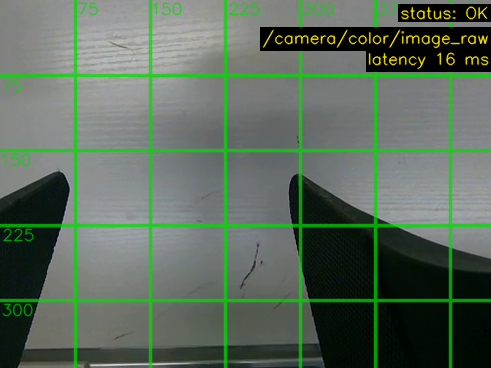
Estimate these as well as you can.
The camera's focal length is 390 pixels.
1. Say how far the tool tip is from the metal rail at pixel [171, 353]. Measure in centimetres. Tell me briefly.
Approximately 23 centimeters.
